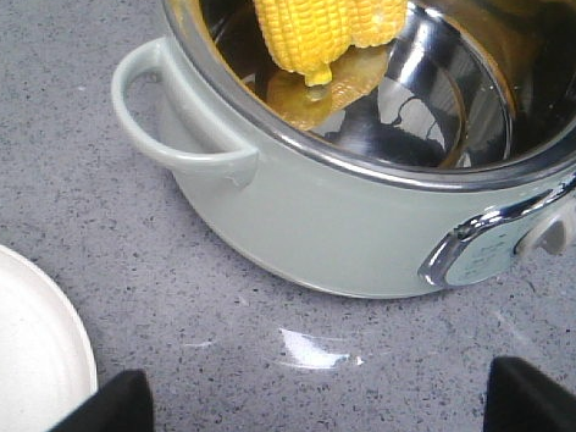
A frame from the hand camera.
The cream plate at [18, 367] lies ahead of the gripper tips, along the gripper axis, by 6.3 in.
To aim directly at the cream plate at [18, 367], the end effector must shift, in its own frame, down.
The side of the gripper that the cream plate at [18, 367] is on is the left.
